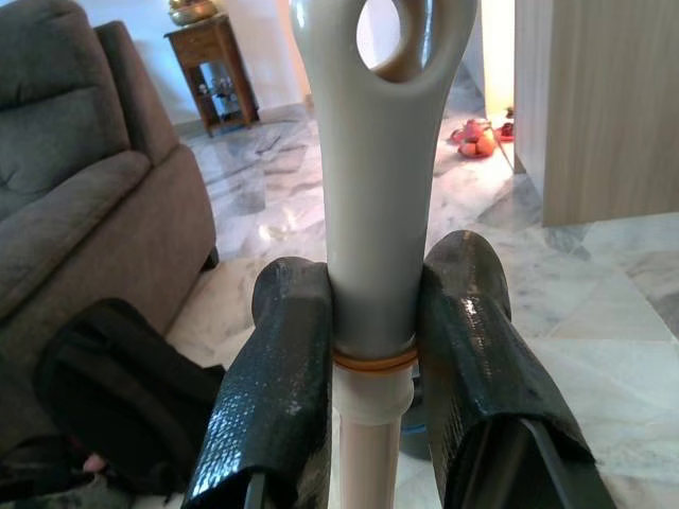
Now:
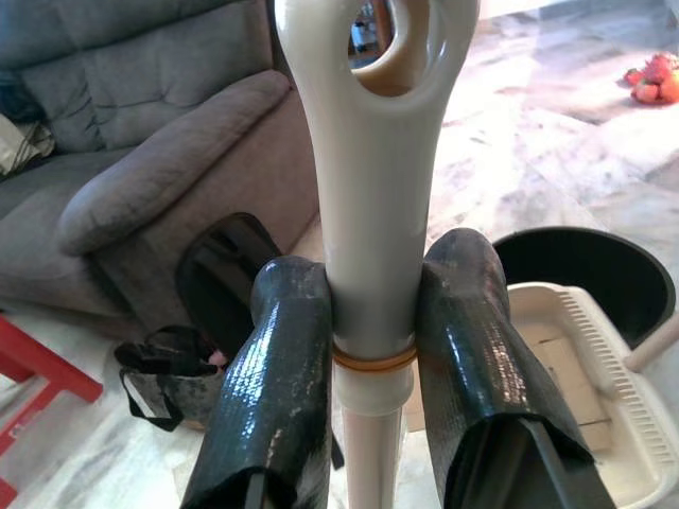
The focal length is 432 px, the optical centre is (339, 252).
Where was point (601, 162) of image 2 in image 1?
[443, 209]
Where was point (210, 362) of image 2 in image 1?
[85, 469]
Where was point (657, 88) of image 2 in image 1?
[475, 145]
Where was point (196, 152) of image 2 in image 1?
[49, 243]
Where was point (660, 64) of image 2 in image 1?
[473, 126]
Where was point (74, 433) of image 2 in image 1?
out of view
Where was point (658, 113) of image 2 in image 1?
[479, 166]
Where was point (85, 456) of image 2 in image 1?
out of view
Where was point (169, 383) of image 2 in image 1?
[33, 506]
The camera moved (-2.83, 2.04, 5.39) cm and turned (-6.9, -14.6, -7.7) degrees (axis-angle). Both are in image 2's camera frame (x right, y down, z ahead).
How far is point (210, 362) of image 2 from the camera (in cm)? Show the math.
Same point in image 1: (85, 469)
Lens distortion: small
Without the rotation = (85, 469) rotated by (6.9, 14.6, 7.7) degrees = (205, 365)
Disparity in x = 205 - 210 = -5 px, too small to triangulate
Depth ~ 90.8 cm
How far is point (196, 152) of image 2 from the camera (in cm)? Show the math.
Same point in image 1: (49, 243)
Lens distortion: small
Without the rotation = (49, 243) rotated by (6.9, 14.6, 7.7) degrees = (192, 167)
Disparity in y = 167 - 152 = 15 px
Pixels from centre = 167 - 252 = -85 px
Depth = (focal length * move down - pixels from centre * move ahead) / disparity = (432 * 2.04 - (-85) * 5.39) / 15 = (881.28 - (-458.15)) / 15 = 1339.43 / 15 = 89.3 cm
